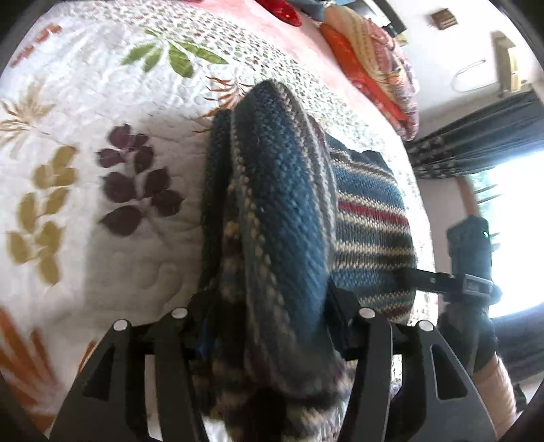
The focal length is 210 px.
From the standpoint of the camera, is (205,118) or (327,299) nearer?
(327,299)

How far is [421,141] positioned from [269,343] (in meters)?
2.981

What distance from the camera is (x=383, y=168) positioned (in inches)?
8.47

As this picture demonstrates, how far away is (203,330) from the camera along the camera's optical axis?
0.070 metres

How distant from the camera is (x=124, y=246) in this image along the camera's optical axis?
0.103 m

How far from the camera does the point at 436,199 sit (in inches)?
77.97

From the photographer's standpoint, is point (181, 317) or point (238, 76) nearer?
point (181, 317)

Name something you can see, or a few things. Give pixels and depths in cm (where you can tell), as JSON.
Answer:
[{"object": "white quilt", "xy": [102, 102]}, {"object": "knitted sweater", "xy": [286, 204], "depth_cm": 8.8}, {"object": "dark curtain", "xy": [476, 136]}]

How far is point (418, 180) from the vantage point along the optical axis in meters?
2.205

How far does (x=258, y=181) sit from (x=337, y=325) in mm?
72

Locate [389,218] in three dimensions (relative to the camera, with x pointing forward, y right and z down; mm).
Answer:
(180, 112, -6)

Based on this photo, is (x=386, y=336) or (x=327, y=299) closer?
(x=386, y=336)

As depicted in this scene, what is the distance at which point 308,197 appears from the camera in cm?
9.2

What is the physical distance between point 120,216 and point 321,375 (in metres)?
0.140

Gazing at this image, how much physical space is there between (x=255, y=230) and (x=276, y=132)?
51 millimetres

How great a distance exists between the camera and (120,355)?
47mm

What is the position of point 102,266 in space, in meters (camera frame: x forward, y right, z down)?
(0.091, -0.101, 0.025)

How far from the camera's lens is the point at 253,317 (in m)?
0.082
